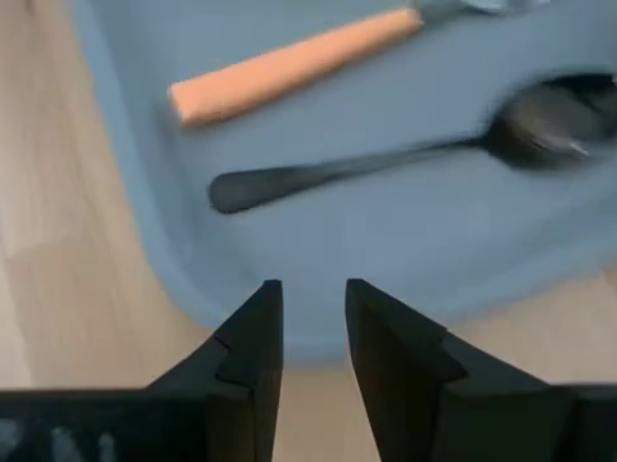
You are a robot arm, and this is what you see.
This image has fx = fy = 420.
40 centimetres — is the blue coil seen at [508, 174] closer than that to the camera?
Not in the image.
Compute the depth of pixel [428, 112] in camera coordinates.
Approximately 18.4 centimetres.
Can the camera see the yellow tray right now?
Nope.
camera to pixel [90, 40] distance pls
Approximately 18.9 centimetres.
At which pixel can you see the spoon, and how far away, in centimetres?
[436, 146], 18.1 centimetres
